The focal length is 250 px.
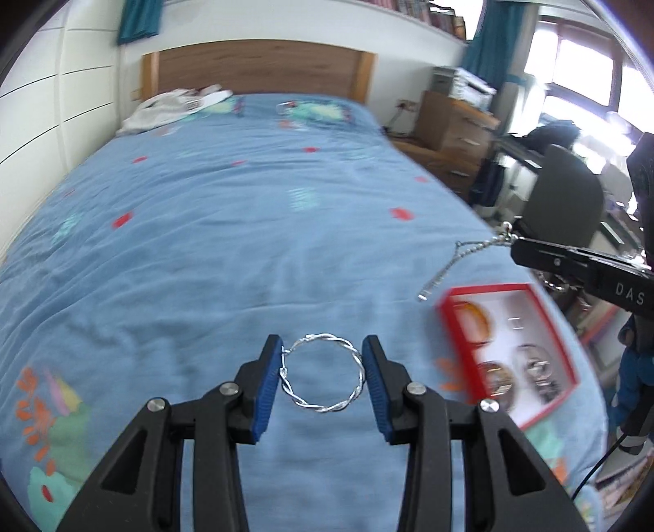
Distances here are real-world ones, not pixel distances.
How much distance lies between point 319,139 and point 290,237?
613mm

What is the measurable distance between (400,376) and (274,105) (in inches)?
52.25

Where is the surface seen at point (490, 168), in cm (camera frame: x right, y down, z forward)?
(109.1, -70.0, 126.4)

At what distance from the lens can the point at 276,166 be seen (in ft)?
1.833

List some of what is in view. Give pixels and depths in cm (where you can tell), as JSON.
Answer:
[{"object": "twisted silver wire hoop", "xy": [325, 375]}, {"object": "necklace", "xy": [486, 243]}, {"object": "box", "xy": [457, 344], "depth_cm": 27.2}, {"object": "blue patterned bedspread", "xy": [254, 228], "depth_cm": 36.6}]

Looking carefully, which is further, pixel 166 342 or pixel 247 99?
pixel 247 99

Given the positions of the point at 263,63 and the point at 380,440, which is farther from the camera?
the point at 263,63

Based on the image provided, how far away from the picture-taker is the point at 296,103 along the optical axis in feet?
3.461

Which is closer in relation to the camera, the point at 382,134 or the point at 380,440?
the point at 380,440

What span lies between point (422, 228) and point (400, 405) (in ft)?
1.451

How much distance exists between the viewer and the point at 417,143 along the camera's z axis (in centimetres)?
148.4

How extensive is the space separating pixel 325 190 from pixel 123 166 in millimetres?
614

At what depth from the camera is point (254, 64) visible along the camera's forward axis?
1100mm

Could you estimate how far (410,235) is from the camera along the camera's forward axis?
16.93 inches

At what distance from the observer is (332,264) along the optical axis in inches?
13.37

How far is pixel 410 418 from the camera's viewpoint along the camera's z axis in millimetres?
65

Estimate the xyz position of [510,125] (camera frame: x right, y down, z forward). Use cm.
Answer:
(139.5, -112.1, 122.7)

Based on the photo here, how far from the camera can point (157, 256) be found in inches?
11.49
